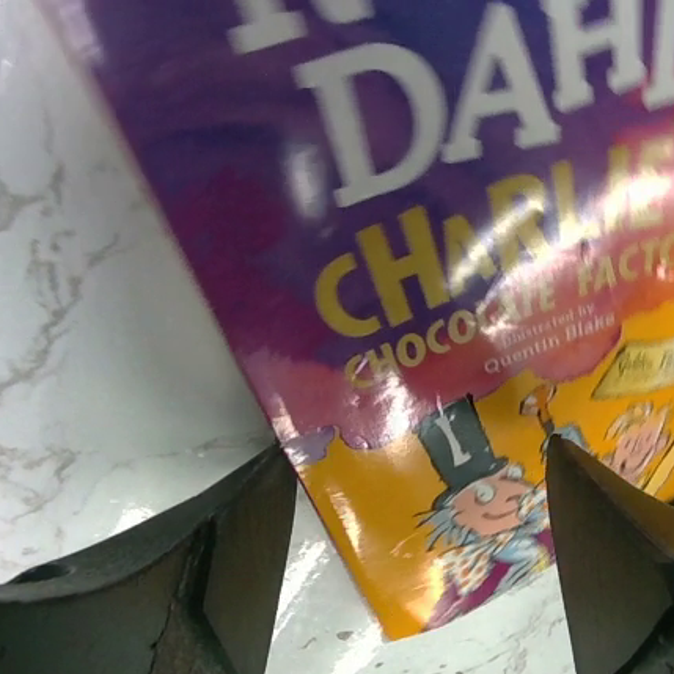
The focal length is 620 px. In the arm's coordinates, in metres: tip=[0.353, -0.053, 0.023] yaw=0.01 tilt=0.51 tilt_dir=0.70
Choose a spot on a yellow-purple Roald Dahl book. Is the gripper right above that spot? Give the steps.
Yellow-purple Roald Dahl book: pixel (478, 228)
Where the gripper would land: (420, 456)
Offset right in the picture ≈ 0.010 m
Offset up in the picture ≈ 0.058 m
Picture right, in the arm's axes = (cos(yaw), sin(yaw)) = (cos(0.01), sin(0.01)) = (1.000, 0.010)
Picture up, in the arm's axes = (-sin(yaw), cos(yaw)) = (-0.010, 1.000)
Move = offset right × picture right + offset up × picture up = 0.010 × (1.000, 0.010) + 0.058 × (-0.010, 1.000) = (0.009, 0.058) m
Target = tip + move = (0.353, -0.053) + (0.009, 0.058) = (0.362, 0.005) m
Length of the move = √(0.009² + 0.058²) = 0.059 m
Lined up (within 0.02 m)? 0.059 ≥ 0.02, so no
